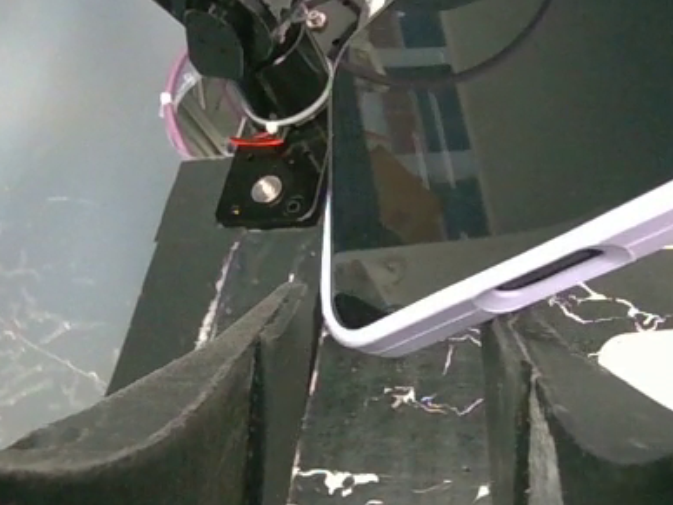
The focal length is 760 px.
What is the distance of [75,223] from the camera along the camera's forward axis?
541 mm

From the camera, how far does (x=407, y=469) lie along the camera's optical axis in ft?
1.196

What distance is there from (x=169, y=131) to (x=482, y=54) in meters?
0.456

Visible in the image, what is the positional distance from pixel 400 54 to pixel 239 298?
0.320 metres

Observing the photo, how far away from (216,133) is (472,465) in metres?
0.298

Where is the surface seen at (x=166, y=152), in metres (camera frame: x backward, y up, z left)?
(-0.546, 0.071, 0.118)

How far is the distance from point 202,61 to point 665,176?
1.293 ft

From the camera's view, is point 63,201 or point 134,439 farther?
point 63,201

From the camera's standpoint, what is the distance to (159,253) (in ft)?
1.629

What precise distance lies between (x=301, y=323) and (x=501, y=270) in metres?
0.044

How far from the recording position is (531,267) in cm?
10.0

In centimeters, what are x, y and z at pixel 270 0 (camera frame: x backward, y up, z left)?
(-40.5, 13.5, 3.5)

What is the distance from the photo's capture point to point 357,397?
394mm

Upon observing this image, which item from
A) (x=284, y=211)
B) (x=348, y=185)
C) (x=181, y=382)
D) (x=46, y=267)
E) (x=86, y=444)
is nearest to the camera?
(x=86, y=444)

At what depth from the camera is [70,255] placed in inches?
20.72

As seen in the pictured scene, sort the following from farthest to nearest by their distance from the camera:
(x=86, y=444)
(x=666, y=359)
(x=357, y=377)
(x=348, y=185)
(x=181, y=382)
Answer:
(x=357, y=377) > (x=666, y=359) > (x=348, y=185) > (x=181, y=382) > (x=86, y=444)

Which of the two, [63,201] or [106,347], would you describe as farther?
[63,201]

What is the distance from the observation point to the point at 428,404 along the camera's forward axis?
0.376 metres

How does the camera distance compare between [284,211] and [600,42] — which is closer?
[600,42]

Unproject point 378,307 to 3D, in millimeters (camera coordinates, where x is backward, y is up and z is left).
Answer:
(-126, -9, -7)

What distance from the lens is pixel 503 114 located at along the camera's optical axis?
11.5 centimetres

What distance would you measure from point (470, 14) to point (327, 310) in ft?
0.195

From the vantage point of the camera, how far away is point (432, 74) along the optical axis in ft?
0.450
